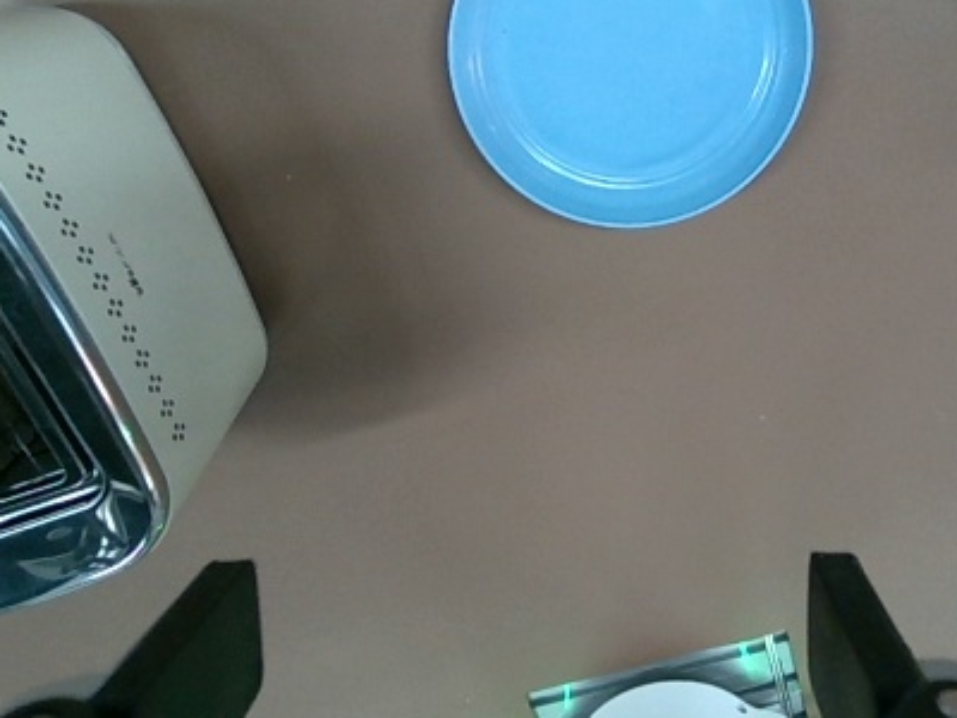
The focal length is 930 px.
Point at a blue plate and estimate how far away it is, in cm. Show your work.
Location: (630, 39)
Edge pixels: (450, 45), (812, 45)
Apparent span = 812 - 450 = 362 px
True span ≈ 19.8 cm
Distance = focal length * true span / apparent span = 930 * 19.8 / 362 = 50.9 cm
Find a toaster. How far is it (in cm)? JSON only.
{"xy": [46, 333], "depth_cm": 37.3}
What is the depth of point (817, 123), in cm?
54.7
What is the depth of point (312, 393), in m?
0.587
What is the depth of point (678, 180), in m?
0.542
